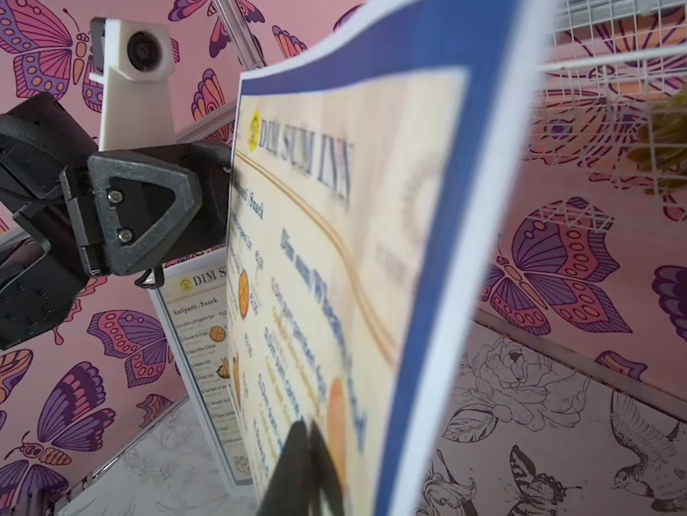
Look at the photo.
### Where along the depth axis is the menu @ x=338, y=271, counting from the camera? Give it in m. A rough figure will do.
0.08

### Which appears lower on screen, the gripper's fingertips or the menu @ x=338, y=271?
the gripper's fingertips

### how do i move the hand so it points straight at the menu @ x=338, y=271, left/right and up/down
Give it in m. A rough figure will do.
right: 0.00; up: 0.04

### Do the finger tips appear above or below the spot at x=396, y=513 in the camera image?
above

